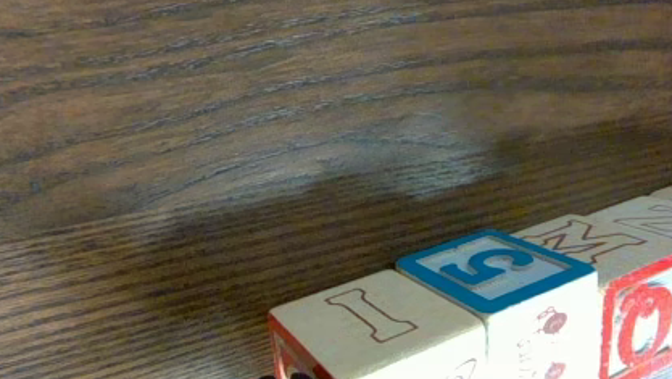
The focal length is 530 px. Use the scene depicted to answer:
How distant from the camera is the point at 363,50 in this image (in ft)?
0.346

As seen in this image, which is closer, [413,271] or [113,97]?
[113,97]

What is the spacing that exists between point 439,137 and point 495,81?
0.064 ft

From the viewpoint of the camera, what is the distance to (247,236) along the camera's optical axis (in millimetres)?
101

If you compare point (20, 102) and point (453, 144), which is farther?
point (453, 144)

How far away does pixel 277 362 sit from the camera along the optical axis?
10.3cm

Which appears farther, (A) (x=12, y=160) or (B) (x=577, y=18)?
(B) (x=577, y=18)

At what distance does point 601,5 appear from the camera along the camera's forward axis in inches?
5.37

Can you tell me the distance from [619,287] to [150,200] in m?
0.096

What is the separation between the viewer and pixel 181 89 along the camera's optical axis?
8.9cm

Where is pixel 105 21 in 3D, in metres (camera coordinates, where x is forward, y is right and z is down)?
(0.081, -0.037, -0.027)

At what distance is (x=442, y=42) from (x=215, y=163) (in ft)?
0.181

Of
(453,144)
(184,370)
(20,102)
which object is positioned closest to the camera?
(20,102)

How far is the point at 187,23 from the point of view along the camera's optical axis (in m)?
0.088

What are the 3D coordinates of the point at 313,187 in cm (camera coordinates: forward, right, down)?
(10.6, -0.5, 0.0)

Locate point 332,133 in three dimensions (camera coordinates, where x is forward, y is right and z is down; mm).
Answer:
(106, -1, -11)

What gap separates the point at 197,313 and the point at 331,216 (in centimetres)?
3.3

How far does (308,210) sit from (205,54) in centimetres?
3.6

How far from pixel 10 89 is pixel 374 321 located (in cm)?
7.2

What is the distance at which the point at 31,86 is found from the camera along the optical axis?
7.8 cm

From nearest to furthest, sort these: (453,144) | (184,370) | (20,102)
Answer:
(20,102) < (184,370) < (453,144)

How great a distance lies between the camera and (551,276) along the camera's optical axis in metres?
0.106

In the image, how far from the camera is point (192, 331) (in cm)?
9.9
